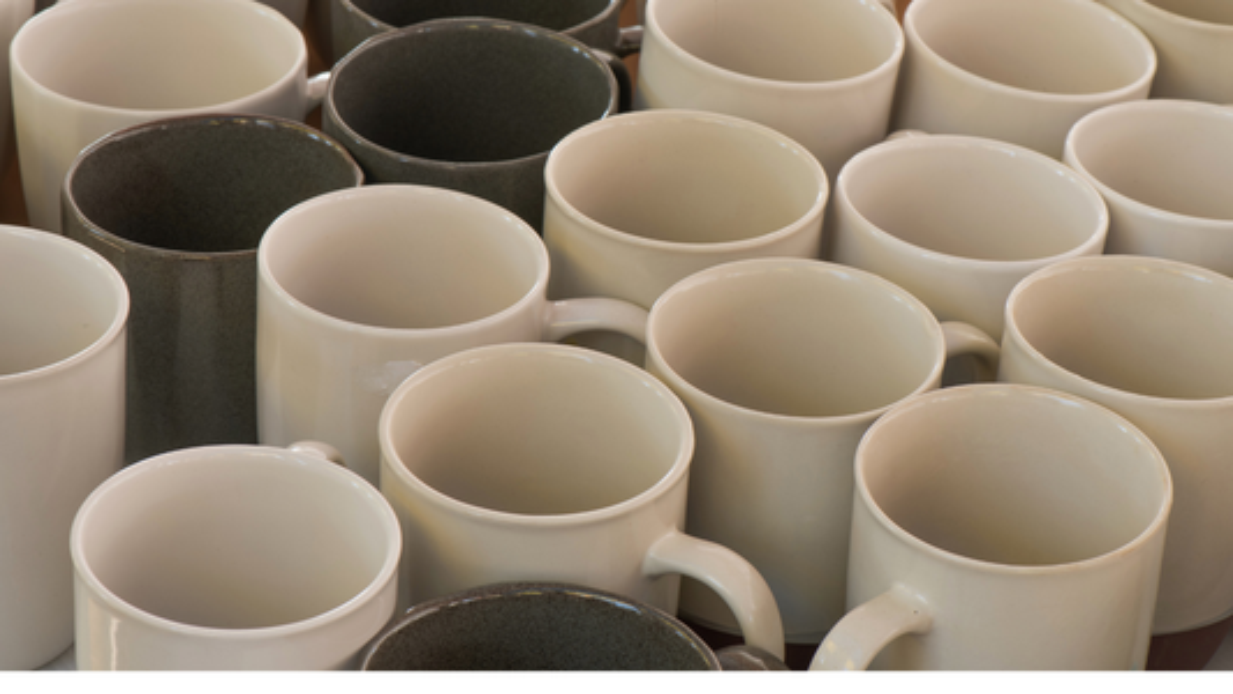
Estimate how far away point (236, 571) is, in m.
0.691
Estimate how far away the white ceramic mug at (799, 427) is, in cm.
74.6
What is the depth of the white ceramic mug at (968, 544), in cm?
70.7
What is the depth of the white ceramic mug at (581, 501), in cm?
71.8
